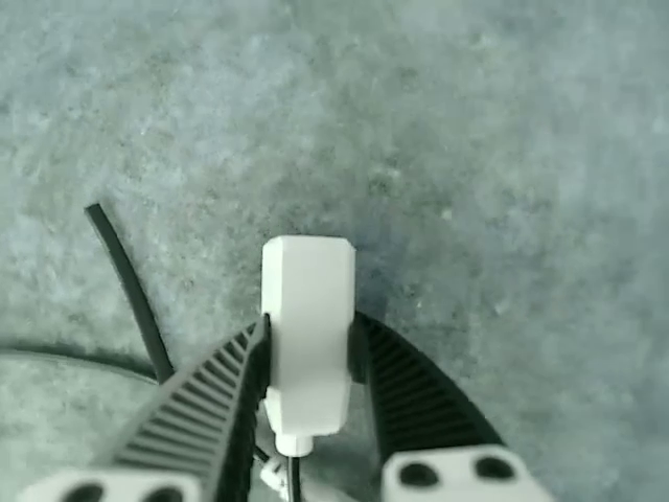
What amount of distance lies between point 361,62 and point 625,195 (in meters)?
0.08

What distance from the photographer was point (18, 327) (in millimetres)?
150

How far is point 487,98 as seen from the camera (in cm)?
13.5

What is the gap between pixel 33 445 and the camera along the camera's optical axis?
0.489 ft

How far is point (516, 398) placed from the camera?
0.442ft

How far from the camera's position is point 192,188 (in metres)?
0.14

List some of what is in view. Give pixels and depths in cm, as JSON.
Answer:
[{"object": "plug", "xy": [308, 315], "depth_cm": 12.0}]

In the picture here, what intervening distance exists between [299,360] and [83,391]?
0.07 meters

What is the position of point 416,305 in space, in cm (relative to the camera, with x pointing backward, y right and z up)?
(-13.8, 2.7, -1.7)

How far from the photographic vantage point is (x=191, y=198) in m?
0.14

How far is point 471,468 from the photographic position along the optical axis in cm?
7.5

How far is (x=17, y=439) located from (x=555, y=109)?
0.624 ft

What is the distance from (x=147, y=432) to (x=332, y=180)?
0.273 feet

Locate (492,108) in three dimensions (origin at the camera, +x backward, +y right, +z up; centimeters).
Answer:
(-13.5, 4.8, 3.9)

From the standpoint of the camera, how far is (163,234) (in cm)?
14.2
